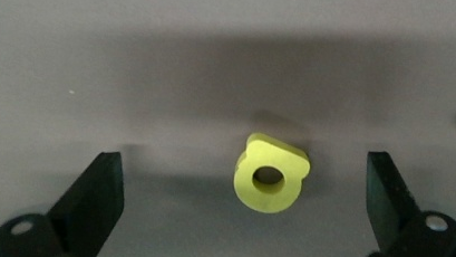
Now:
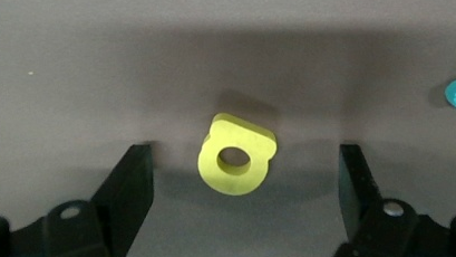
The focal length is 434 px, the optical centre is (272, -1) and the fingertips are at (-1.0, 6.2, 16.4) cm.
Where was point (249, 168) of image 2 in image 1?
[283, 187]
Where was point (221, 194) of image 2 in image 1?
[255, 212]
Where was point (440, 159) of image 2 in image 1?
out of view
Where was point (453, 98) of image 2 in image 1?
out of view
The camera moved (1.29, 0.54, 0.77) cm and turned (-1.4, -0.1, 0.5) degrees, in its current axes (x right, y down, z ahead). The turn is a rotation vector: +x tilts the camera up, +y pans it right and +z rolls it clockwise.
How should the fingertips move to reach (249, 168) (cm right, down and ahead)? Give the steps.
In image 1: (283, 187)
Lens distortion: small
Corrected for the turn = (283, 187) rotated by (1.4, 0.1, -0.5) degrees = (285, 174)
Shift in x = 285 - 249 = 36 px
Pixels from centre = 285 - 272 = 13 px
Depth = (focal length * move right - pixels from centre * move ahead) / shift = (434 * 1.29 - 13 * 0.77) / 36 = (559.86 - 10.01) / 36 = 549.85 / 36 = 15.3 cm
Right of the camera = (x - centre x) * depth / focal length = (249 - 272) * 15.3 / 434 = -0.8 cm
Down from the camera = (y - centre y) * depth / focal length = (168 - (-1)) * 15.3 / 434 = 6.0 cm
Offset = (right, down, depth) - fingertips = (-0.8, 6.0, 15.3) - (-1.0, 6.2, 16.4) = (0.2, -0.2, -1.1) cm
Between the fingers? yes
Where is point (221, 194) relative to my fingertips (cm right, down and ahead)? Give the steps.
In image 1: (255, 212)
Lens distortion: small
Corrected for the turn = (255, 212) rotated by (1.4, 0.1, -0.5) degrees = (258, 199)
Shift in x = 258 - 221 = 37 px
Pixels from centre = 258 - 272 = -14 px
Depth = (focal length * move right - pixels from centre * move ahead) / shift = (434 * 1.29 - (-14) * 0.77) / 37 = (559.86 - (-10.78)) / 37 = 570.64 / 37 = 15.4 cm
Right of the camera = (x - centre x) * depth / focal length = (221 - 272) * 15.4 / 434 = -1.8 cm
Down from the camera = (y - centre y) * depth / focal length = (194 - (-1)) * 15.4 / 434 = 6.9 cm
Offset = (right, down, depth) - fingertips = (-1.8, 6.9, 15.4) - (-1.0, 6.2, 16.4) = (-0.8, 0.7, -1.0) cm
Between the fingers? yes
